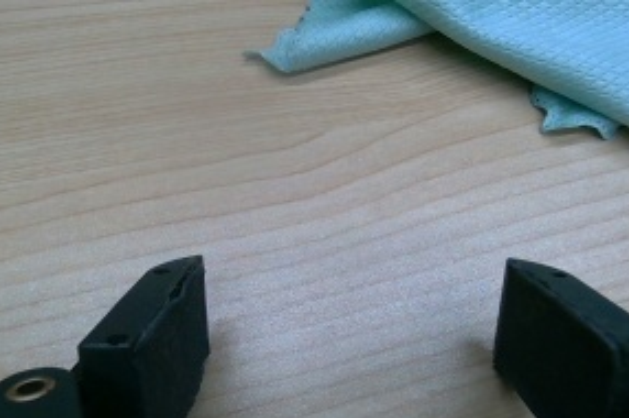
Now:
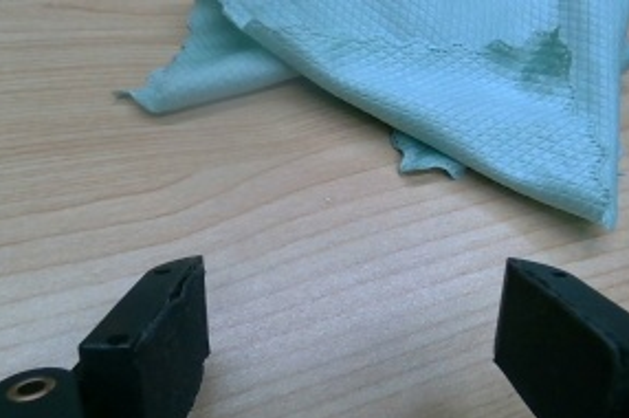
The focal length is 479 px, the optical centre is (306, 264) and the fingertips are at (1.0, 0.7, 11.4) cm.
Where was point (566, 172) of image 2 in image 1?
out of view
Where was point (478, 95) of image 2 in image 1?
out of view
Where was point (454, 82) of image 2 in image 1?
[606, 32]
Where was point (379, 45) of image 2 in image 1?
out of view
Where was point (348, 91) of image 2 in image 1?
[488, 45]
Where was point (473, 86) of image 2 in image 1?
out of view
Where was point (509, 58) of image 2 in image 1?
out of view
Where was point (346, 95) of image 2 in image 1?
[484, 50]
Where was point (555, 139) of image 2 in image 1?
out of view
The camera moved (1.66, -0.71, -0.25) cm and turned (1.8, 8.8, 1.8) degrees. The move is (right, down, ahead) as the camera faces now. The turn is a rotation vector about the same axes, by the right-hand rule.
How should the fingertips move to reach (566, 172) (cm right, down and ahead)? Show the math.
Match in image 1: out of view, so can't triangulate
Estimated depth ≈ 14.5 cm
Right of the camera = (x - centre x) * depth / focal length = (566 - 306) * 14.5 / 479 = 7.9 cm
Down from the camera = (y - centre y) * depth / focal length = (172 - 264) * 14.5 / 479 = -2.8 cm
Offset = (right, down, depth) - fingertips = (7.9, -2.8, 14.5) - (1.0, 0.7, 11.4) = (6.9, -3.5, 3.1) cm
Would closing now pinch that exact spot? no
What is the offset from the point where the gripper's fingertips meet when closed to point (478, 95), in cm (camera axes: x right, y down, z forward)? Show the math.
Match in image 1: out of view, so can't triangulate
Estimated depth ≈ 16.2 cm
Right of the camera = (x - centre x) * depth / focal length = (478 - 306) * 16.2 / 479 = 5.8 cm
Down from the camera = (y - centre y) * depth / focal length = (95 - 264) * 16.2 / 479 = -5.7 cm
Offset = (right, down, depth) - fingertips = (5.8, -5.7, 16.2) - (1.0, 0.7, 11.4) = (4.8, -6.4, 4.8) cm
Would closing now pinch that exact spot? no
